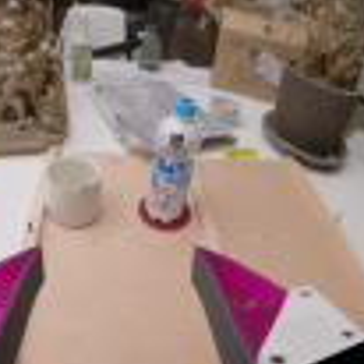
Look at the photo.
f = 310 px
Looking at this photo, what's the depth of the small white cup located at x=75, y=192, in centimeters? 41.7
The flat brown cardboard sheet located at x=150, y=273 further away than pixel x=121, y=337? Yep.
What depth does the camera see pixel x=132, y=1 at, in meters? 2.182
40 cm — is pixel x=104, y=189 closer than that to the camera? Nope.
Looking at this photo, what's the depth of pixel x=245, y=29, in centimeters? 89.8
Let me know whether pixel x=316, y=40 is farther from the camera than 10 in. Yep.
